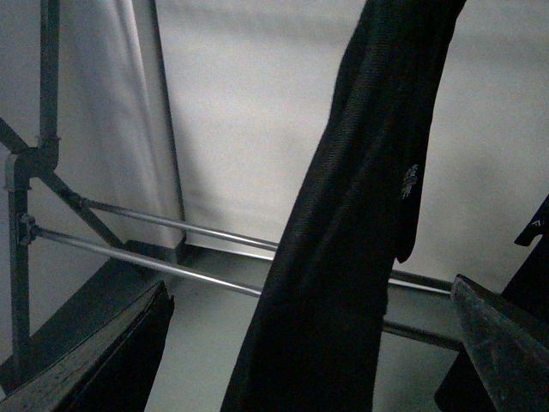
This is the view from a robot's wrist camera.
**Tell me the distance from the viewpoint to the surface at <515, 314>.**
The picture puts the surface at <515, 314> at a depth of 3.1 in.

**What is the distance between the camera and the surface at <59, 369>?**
The surface at <59, 369> sits 2.6 in from the camera.

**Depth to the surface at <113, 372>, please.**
The surface at <113, 372> appears at a camera distance of 2.8 in.

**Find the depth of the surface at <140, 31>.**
Along the camera's viewing axis, the surface at <140, 31> is 39.8 in out.

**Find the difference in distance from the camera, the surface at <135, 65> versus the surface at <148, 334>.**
Depth-wise, the surface at <135, 65> exceeds the surface at <148, 334> by 38.6 in.

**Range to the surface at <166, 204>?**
The surface at <166, 204> has a depth from the camera of 54.3 in.

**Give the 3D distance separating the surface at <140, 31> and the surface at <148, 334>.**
Between the surface at <140, 31> and the surface at <148, 334>, the distance is 45.1 in.

